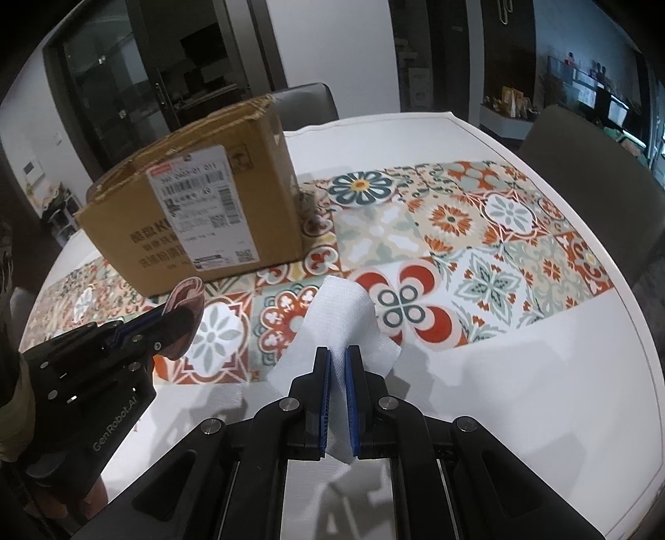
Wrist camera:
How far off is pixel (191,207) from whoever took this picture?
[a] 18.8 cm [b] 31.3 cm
a
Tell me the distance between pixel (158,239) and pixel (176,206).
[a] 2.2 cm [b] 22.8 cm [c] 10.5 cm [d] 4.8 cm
d
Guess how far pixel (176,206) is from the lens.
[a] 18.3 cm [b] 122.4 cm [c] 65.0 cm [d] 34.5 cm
a
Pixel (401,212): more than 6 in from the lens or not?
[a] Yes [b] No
a
